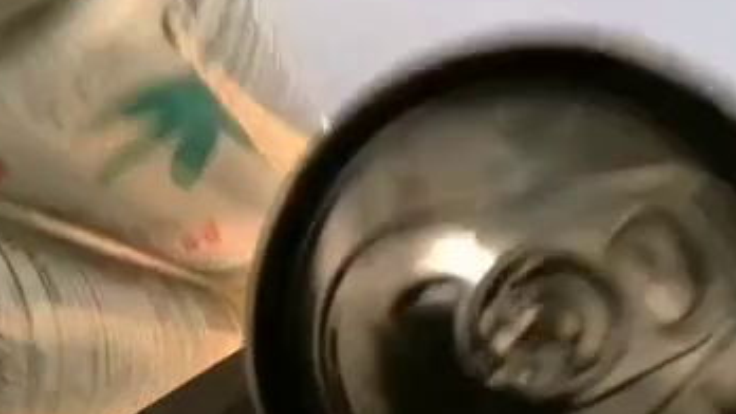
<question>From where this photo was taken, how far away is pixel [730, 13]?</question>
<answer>0.288 m</answer>
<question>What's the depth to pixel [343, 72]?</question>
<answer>0.305 m</answer>
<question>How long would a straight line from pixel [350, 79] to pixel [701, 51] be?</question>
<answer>0.152 m</answer>
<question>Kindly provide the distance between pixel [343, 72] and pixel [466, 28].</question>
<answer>0.056 m</answer>
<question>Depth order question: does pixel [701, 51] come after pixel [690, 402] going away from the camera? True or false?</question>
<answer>True</answer>
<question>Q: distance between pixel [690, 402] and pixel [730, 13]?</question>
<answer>0.270 m</answer>
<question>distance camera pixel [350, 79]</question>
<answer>0.303 m</answer>
